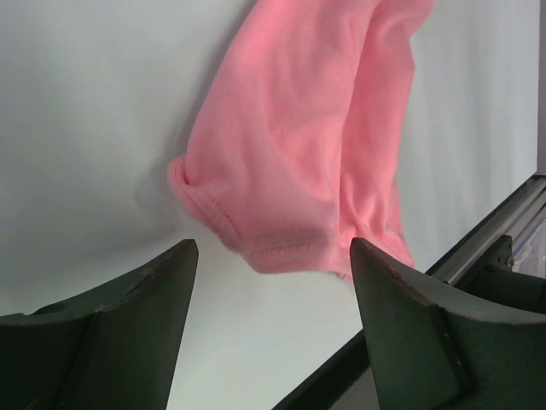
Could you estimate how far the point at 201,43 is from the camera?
0.521 ft

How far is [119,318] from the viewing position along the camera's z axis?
77 millimetres

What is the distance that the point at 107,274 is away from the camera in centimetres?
14.1

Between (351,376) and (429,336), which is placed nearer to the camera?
(429,336)

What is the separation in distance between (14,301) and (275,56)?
15.2 centimetres

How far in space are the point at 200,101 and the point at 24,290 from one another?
4.24 inches

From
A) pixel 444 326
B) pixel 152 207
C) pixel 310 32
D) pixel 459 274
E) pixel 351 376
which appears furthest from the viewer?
pixel 459 274

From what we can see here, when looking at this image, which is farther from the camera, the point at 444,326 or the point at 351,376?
the point at 351,376

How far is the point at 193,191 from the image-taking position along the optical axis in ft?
0.47

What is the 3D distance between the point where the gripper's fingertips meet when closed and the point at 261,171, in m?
0.03

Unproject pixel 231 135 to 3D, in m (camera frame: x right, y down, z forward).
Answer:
(-0.019, -0.032, 0.146)

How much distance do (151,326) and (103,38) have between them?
11.3 cm

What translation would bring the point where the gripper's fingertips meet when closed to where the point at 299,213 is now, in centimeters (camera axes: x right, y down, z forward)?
(1.3, -1.5, 0.7)

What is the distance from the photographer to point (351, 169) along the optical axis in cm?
21.4

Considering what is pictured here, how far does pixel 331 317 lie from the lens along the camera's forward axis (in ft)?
0.78

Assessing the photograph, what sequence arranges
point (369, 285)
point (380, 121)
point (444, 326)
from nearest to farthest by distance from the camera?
point (444, 326) < point (369, 285) < point (380, 121)

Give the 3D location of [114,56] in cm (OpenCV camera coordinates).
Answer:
(-6.6, -6.2, 13.6)

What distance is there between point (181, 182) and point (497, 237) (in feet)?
1.47

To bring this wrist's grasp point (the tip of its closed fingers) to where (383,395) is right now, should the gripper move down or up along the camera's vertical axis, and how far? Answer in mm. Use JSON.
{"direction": "down", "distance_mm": 43}

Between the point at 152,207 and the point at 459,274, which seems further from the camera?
the point at 459,274

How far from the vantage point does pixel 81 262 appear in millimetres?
134

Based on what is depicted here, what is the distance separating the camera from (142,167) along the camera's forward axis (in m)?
0.15

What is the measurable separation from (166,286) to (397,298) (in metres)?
0.07

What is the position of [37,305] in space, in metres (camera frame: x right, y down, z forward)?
(-0.091, 0.037, 0.126)

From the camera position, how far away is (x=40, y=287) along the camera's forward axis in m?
0.13

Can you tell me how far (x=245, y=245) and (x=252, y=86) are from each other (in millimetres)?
73

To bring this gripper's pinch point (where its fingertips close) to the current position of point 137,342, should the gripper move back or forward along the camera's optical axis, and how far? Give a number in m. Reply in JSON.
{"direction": "back", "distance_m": 0.063}
